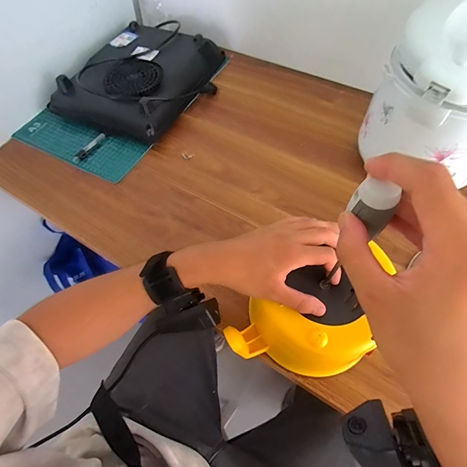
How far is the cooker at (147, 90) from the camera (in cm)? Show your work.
Edge pixels: (47, 106), (224, 54)
Physical size ≈ 42.1 cm
Size in pixels = √((224 − 47)² + (106 − 54)²) = 184 px
Focal length ≈ 300 px
Distance from the camera = focal length × physical size ÷ size in pixels = 300 × 42.1 ÷ 184 = 68.6 cm
